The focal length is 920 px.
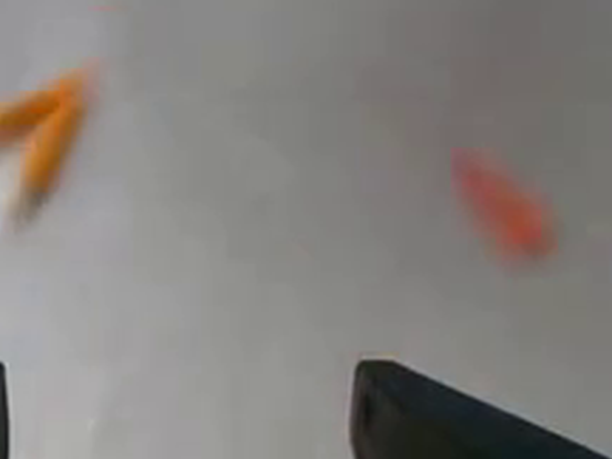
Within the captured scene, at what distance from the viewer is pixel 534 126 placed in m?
0.46

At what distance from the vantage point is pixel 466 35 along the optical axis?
484 millimetres

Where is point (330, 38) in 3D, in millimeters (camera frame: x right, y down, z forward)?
(9, -92, 461)

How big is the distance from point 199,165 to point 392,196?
0.09m

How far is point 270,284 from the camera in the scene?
1.271 ft

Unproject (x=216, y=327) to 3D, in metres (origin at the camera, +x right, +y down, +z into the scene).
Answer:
(-0.037, 0.039, 0.371)

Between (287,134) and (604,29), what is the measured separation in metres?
0.18

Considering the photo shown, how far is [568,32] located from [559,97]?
0.04 m

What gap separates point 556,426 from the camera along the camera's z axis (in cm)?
38.9

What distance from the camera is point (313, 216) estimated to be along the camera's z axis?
0.41 m

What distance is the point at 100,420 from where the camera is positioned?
1.112ft

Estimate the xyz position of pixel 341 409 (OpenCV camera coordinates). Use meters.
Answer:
(0.012, 0.070, 0.369)

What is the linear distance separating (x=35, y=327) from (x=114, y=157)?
8.8 centimetres

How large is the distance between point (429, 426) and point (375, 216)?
0.33 meters

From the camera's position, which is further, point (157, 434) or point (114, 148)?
point (114, 148)

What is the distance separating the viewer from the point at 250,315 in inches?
14.86

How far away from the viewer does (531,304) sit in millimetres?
415

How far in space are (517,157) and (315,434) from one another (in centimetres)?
17.0

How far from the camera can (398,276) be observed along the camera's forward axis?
0.41 m
